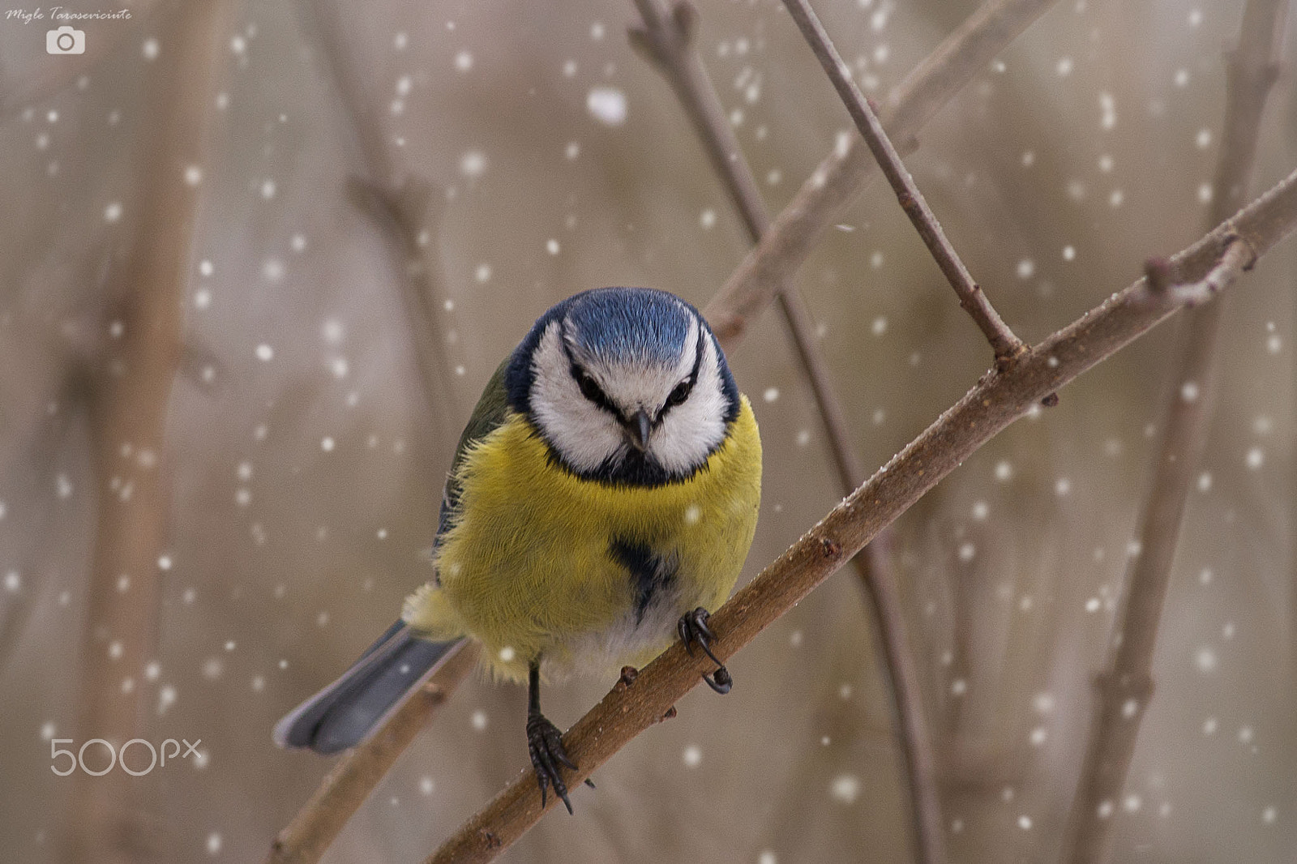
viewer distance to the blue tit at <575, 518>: 29.4 cm
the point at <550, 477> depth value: 29.6 cm
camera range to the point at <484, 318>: 39.5 cm
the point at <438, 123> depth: 40.1 cm
